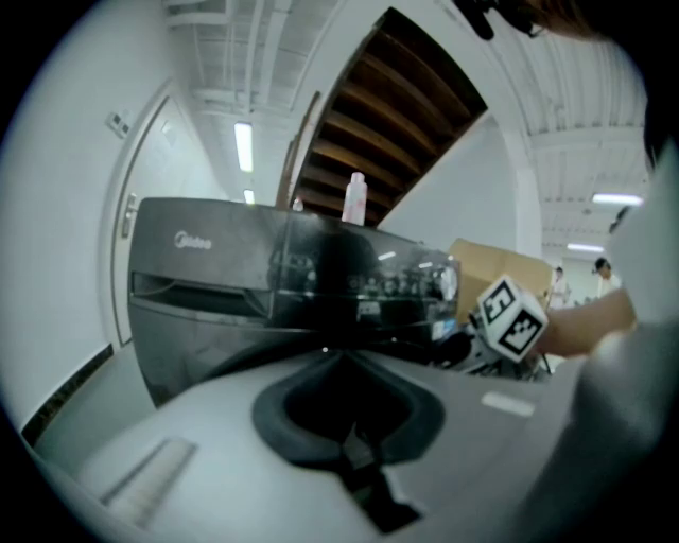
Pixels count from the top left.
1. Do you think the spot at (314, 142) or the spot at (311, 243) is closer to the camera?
the spot at (311, 243)
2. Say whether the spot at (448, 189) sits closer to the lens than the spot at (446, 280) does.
nope
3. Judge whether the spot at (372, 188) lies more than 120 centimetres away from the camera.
yep
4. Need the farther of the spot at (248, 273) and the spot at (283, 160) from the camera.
the spot at (283, 160)
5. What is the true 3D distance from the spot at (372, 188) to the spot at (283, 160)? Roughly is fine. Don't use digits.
one hundred fifty-seven centimetres
